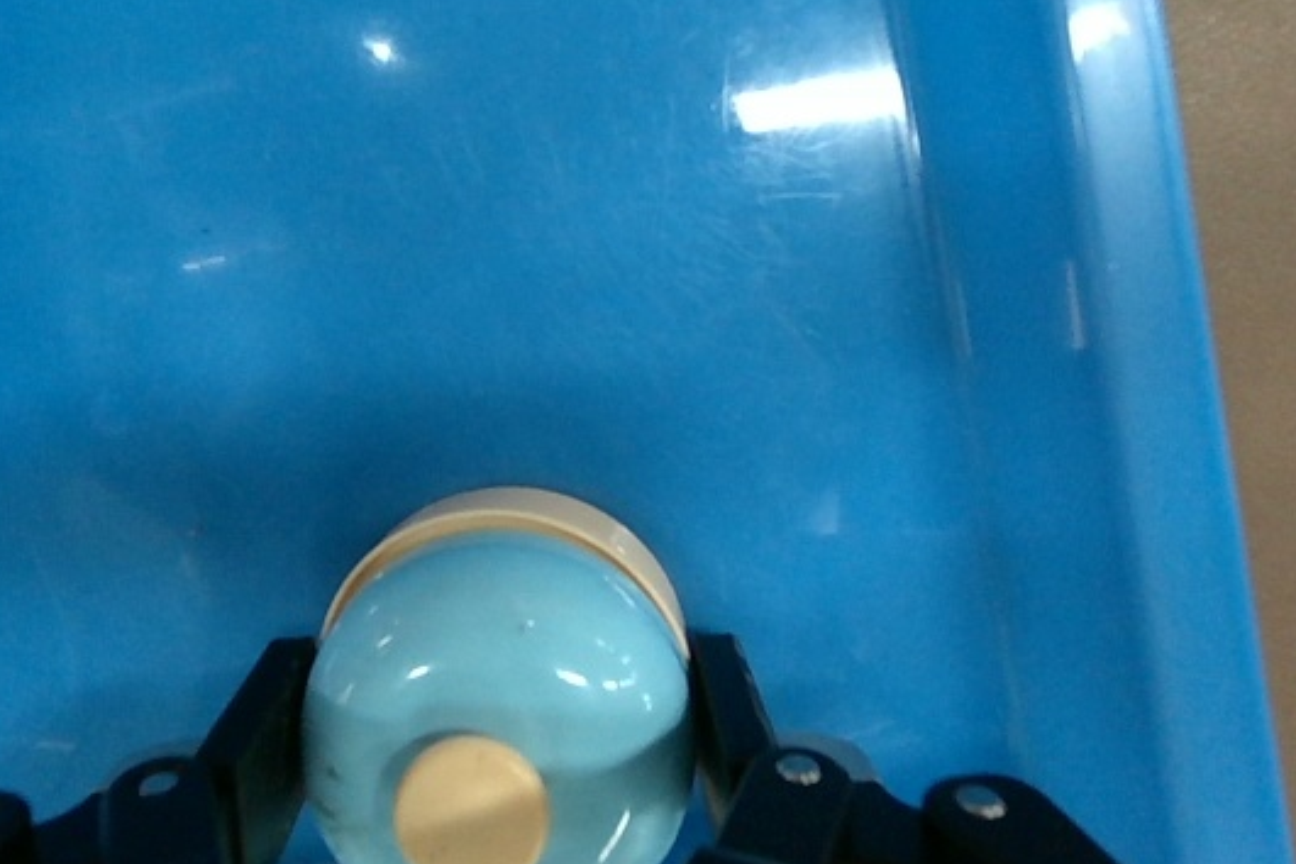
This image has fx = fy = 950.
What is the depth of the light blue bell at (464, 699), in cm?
13.4
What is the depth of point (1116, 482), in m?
0.125
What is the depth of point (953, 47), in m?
0.139
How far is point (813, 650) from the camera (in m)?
0.156
